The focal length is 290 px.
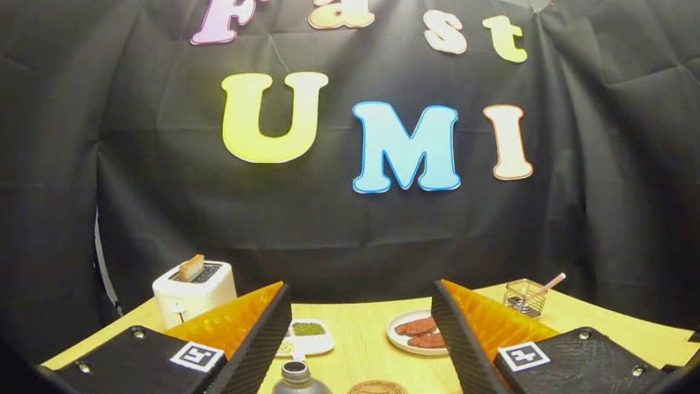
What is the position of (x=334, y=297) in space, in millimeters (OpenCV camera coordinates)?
(-45, 326, 779)

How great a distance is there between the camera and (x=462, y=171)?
2.796 feet

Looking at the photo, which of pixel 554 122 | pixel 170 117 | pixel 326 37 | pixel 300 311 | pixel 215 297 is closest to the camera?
pixel 215 297

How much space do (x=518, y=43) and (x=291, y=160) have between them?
1108 mm

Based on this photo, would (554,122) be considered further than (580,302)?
Yes

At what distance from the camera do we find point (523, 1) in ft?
3.23

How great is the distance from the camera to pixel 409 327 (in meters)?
0.56

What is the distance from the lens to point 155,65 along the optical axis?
2.352 ft

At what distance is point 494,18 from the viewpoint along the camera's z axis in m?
0.93

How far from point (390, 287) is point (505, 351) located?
0.77 m

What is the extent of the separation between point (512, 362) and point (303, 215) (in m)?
0.73

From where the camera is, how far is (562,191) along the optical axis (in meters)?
0.89

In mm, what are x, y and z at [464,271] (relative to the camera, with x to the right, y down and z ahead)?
(352, 274, 835)

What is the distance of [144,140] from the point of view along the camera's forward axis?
2.313ft

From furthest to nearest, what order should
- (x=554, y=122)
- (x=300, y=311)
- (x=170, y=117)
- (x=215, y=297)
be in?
(x=554, y=122) → (x=170, y=117) → (x=300, y=311) → (x=215, y=297)

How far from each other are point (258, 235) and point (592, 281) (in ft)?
3.65

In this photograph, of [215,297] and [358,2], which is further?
[358,2]

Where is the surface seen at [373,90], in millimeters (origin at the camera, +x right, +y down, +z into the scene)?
(70, -367, 821)

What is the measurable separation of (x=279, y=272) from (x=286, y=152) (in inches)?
14.80

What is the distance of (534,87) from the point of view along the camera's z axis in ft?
3.05

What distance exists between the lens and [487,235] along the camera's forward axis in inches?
33.57

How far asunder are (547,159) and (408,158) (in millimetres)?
588

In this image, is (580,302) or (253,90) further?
(253,90)
